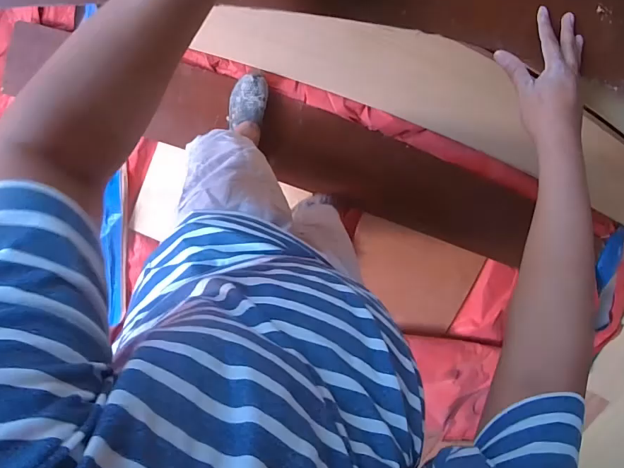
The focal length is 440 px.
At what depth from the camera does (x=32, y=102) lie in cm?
21.5

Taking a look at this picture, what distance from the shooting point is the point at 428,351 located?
1626 mm

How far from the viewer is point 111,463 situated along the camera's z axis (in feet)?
0.457

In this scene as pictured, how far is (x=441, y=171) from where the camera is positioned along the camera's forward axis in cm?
134.0

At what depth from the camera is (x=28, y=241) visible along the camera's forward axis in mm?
186

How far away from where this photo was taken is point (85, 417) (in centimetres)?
14.5

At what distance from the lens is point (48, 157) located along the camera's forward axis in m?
0.232

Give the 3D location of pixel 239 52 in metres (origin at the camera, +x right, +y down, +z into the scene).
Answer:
(-0.189, -0.511, 1.139)

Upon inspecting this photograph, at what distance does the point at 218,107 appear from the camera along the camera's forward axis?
1.196 metres

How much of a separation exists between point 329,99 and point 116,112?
105.4 cm

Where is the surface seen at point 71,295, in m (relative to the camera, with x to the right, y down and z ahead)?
(-0.117, 0.034, 0.191)

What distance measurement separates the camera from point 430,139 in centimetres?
130.3

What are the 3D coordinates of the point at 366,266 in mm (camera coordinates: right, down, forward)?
(190, 111, 1496)
